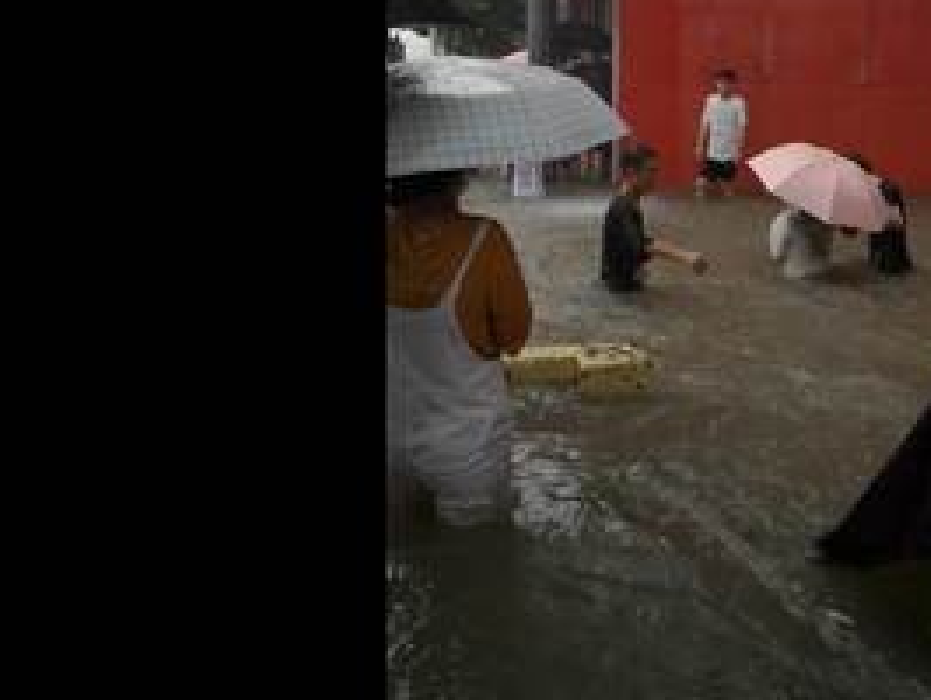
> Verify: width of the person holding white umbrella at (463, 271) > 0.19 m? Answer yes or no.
Yes
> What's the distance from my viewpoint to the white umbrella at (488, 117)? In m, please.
4.56 m
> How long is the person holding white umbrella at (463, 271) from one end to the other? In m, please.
1.48 m
